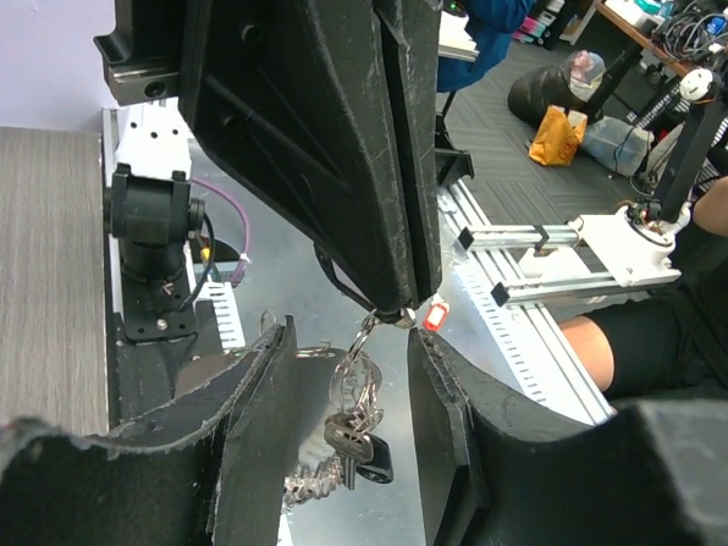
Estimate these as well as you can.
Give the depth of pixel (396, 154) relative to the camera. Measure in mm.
117 millimeters
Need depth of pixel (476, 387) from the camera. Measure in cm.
9.0 centimeters
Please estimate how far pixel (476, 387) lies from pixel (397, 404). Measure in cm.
46.8 centimeters
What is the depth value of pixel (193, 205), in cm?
46.3 centimeters
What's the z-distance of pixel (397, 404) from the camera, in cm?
54.0 centimeters
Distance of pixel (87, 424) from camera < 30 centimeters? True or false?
False
